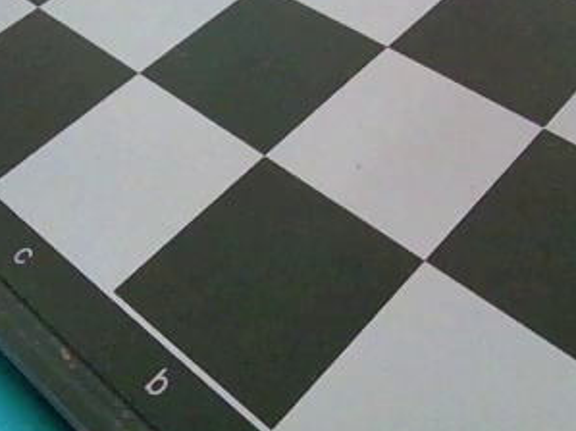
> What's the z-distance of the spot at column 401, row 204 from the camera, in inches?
5.7 inches
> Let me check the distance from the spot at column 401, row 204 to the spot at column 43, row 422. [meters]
0.075 meters
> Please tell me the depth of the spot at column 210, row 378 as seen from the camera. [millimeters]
128 millimeters
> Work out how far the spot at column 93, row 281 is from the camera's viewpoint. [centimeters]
14.1 centimeters
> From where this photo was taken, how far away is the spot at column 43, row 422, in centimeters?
13.6 centimeters
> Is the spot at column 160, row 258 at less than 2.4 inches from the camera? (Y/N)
N
